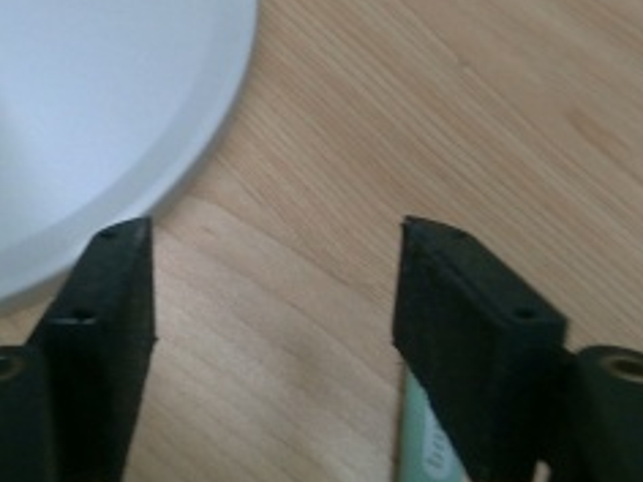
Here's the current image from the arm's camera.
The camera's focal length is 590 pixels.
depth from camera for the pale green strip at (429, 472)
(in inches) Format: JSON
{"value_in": 5.7}
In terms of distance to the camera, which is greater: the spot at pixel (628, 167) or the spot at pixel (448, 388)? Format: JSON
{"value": "spot at pixel (628, 167)"}
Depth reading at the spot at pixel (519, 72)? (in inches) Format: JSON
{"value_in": 7.8}
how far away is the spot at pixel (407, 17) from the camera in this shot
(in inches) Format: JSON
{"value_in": 7.8}
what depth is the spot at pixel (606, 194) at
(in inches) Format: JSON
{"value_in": 7.4}
